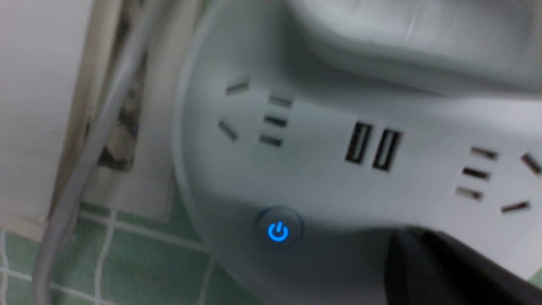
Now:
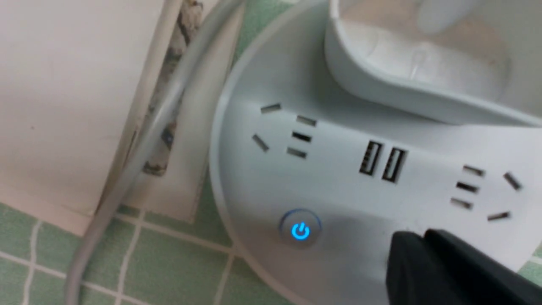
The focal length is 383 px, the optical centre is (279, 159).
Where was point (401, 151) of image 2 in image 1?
[395, 133]
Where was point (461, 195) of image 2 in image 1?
[468, 183]
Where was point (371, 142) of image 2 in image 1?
[358, 124]
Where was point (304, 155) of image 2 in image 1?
[278, 142]
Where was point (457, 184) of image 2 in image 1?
[463, 170]
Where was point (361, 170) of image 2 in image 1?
[348, 157]
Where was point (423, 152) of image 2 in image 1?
[421, 132]
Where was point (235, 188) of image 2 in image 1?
[203, 184]
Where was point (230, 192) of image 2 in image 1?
[197, 188]
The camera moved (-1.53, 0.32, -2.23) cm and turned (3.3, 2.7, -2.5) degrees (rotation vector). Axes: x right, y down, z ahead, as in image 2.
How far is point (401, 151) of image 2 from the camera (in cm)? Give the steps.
Match in image 1: (395, 133)
Lens distortion: small
With the camera's turn undone = (395, 133) rotated by (-3.3, -2.7, 2.5) degrees = (376, 160)
Shift in x = 376 − 401 = -25 px
Pixels from centre = 376 − 279 = 97 px
Depth = (focal length × move right − pixels from centre × move ahead) / shift = (383 × (-1.53) − 97 × (-2.23)) / (-25) = (-585.99 − (-216.31)) / (-25) = -369.68 / (-25) = 14.8 cm
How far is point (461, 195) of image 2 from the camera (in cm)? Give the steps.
Match in image 1: (468, 183)
Lens distortion: small
With the camera's turn undone = (468, 183) rotated by (-3.3, -2.7, 2.5) degrees = (445, 212)
Shift in y = 212 − 195 = 17 px
Pixels from centre = 212 − 159 = 53 px
Depth = (focal length × move down − pixels from centre × move ahead) / shift = (383 × 0.32 − 53 × (-2.23)) / 17 = (122.56 − (-118.19)) / 17 = 240.75 / 17 = 14.2 cm
